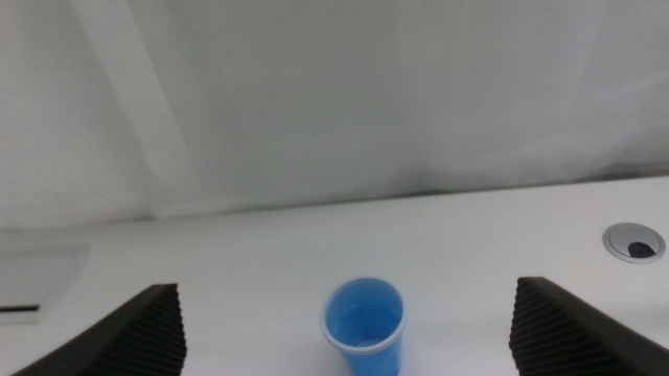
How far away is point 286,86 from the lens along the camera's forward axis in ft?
1.70

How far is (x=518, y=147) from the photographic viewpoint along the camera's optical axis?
580 millimetres

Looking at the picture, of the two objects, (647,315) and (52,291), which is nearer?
(647,315)

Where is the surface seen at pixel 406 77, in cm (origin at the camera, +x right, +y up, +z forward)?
(7.8, 11.9, 51.5)

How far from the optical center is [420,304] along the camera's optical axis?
0.48 m

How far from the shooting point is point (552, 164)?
1.961 feet

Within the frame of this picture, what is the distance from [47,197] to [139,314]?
676 mm

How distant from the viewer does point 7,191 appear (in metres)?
0.66

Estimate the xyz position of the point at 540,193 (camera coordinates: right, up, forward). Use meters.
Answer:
(0.246, -0.008, 0.567)

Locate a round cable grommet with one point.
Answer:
[635,242]

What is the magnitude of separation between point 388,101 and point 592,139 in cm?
25.6

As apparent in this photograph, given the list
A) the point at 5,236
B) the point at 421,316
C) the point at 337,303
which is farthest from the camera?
the point at 5,236

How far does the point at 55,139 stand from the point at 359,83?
389 millimetres

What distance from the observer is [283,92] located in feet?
1.72

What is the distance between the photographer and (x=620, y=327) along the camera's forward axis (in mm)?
91

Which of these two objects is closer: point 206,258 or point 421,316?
point 421,316

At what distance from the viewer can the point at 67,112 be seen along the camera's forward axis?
56.8 cm

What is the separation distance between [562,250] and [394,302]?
0.707 feet
